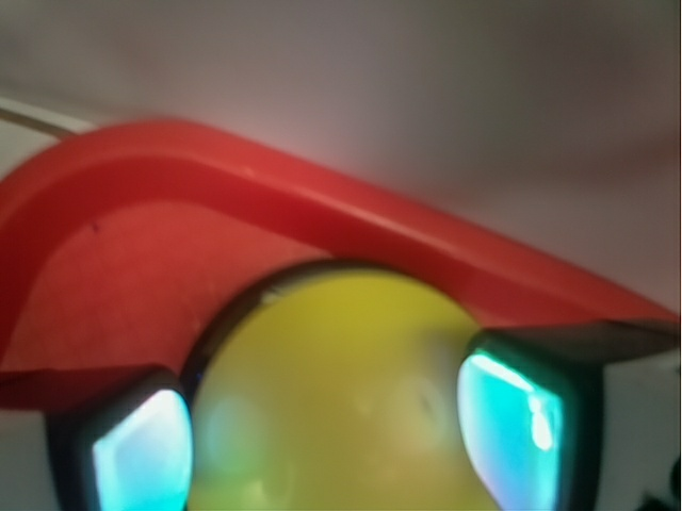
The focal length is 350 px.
<question>Are the camera and the spot at column 101, row 66 separated by more than 39 mm?
A. Yes B. No</question>
<answer>A</answer>
<question>Please tell me the depth of the spot at column 327, row 283 as seen from the camera.
A. 43 mm B. 71 mm C. 118 mm D. 26 mm</question>
<answer>B</answer>
<question>Which object lies further away from the lens, the spot at column 311, row 349 or the spot at column 117, row 238?
A. the spot at column 311, row 349 B. the spot at column 117, row 238</question>
<answer>B</answer>
<question>Tell me which of the spot at column 263, row 376 and the spot at column 376, row 253 is more distant from the lens.
A. the spot at column 376, row 253 B. the spot at column 263, row 376</question>
<answer>A</answer>
<question>Can you tell if the spot at column 288, row 330 is more than 90 mm away from the camera?
A. No B. Yes</question>
<answer>A</answer>
<question>Distance of the spot at column 327, row 283 relative to the spot at column 376, row 253?
A. 39 mm B. 21 mm</question>
<answer>A</answer>
